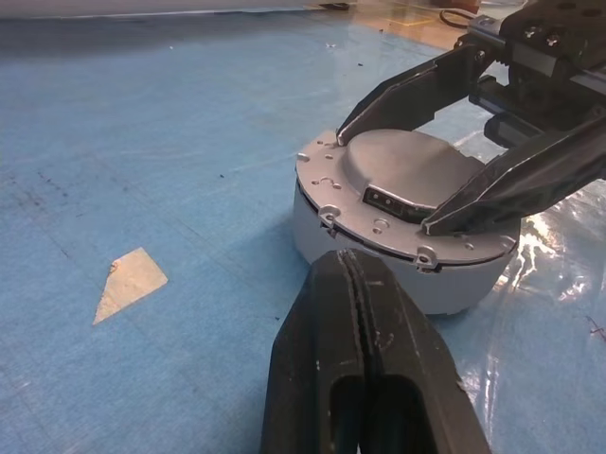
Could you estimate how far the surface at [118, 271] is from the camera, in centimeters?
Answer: Around 14.6 cm
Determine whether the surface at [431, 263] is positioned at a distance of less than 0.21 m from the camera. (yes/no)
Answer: Yes
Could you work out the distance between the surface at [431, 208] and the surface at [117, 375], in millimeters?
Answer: Around 113 mm
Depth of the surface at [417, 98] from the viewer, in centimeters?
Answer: Around 16.1 cm
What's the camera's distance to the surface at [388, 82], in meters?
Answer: Around 0.155 m
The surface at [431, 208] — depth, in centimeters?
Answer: Around 12.4 cm
